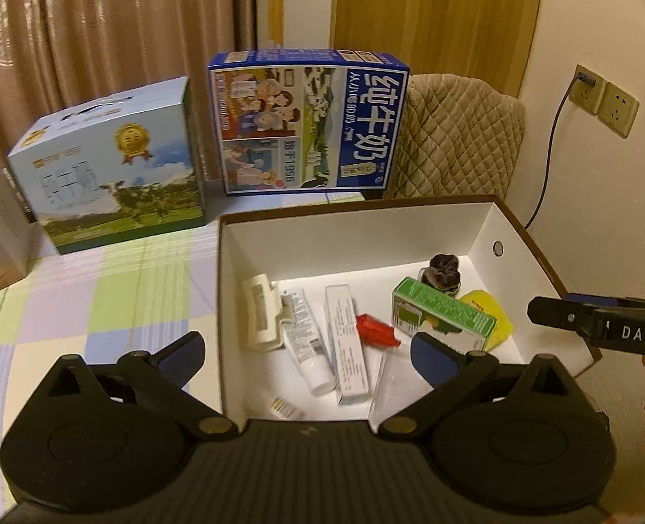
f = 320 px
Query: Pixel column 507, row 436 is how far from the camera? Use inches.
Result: about 2 in
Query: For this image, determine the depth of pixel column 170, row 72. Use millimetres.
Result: about 990 mm
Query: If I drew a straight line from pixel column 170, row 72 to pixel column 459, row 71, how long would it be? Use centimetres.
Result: about 107 cm
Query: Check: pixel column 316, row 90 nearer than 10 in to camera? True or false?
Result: false
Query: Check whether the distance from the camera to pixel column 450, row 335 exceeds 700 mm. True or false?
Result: false
